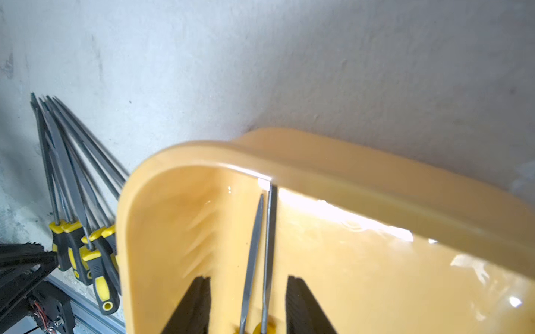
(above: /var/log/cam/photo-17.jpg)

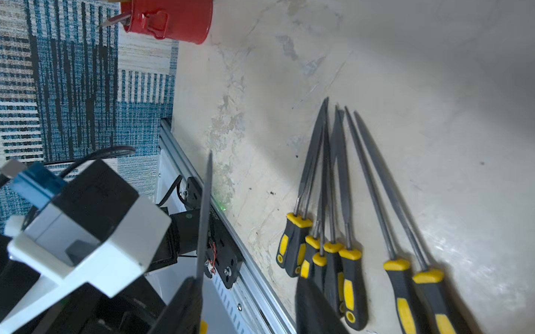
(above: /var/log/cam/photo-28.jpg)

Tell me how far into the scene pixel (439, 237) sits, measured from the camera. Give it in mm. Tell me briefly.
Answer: Along the camera's viewing axis, pixel (439, 237) is 180 mm out.
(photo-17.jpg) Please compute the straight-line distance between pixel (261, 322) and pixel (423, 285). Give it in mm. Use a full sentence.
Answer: Pixel (423, 285) lies at a distance from pixel (261, 322) of about 101 mm.
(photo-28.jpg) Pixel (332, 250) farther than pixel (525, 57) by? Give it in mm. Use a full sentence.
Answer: The depth of pixel (332, 250) minus the depth of pixel (525, 57) comes out to 93 mm.
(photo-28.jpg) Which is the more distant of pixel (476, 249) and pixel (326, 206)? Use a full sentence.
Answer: Between pixel (476, 249) and pixel (326, 206), the object deeper in the scene is pixel (326, 206).
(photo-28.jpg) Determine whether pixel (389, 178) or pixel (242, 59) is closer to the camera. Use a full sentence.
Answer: In the comparison between pixel (389, 178) and pixel (242, 59), the closer to the camera is pixel (389, 178).
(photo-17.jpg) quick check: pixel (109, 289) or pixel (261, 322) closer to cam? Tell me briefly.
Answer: Depth-wise, of pixel (109, 289) and pixel (261, 322), the nearer is pixel (261, 322).
